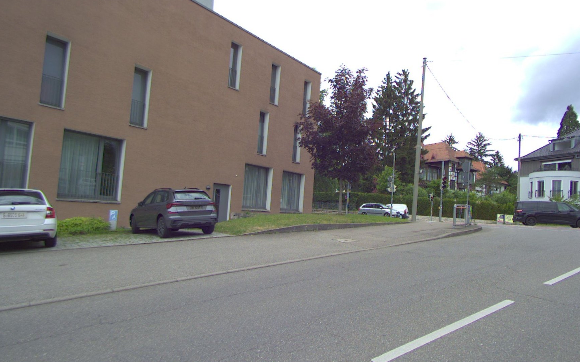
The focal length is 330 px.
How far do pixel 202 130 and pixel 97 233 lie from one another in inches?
292

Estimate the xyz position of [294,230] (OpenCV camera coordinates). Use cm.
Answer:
(18, 171, 1188)

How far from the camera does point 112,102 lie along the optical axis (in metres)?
14.2

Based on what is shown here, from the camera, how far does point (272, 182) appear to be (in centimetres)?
2094

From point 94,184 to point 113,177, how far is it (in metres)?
0.81

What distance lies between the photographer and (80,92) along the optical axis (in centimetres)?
1335

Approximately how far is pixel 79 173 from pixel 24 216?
22.0 feet

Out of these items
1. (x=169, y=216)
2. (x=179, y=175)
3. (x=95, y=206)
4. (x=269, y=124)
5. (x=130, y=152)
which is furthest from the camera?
(x=269, y=124)

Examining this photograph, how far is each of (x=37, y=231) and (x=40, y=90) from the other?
7470mm

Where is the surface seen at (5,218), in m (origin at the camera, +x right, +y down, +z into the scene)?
(-6.22, 0.79, 7.47)

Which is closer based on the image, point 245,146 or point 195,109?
point 195,109

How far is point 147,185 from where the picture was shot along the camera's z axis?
1525 centimetres

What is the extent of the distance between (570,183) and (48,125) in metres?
58.0

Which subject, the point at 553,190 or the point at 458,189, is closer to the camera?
the point at 553,190

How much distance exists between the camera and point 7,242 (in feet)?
29.8

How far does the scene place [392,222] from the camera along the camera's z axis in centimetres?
1520

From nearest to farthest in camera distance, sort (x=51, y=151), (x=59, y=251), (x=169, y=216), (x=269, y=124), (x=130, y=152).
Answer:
1. (x=59, y=251)
2. (x=169, y=216)
3. (x=51, y=151)
4. (x=130, y=152)
5. (x=269, y=124)

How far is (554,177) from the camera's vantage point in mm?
45709

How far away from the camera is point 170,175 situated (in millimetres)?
16049

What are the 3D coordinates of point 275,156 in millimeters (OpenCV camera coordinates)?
(-943, -1510, 21091)

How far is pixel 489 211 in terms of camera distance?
38.6m

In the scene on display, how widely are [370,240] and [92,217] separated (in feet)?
33.8

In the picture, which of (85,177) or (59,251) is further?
(85,177)
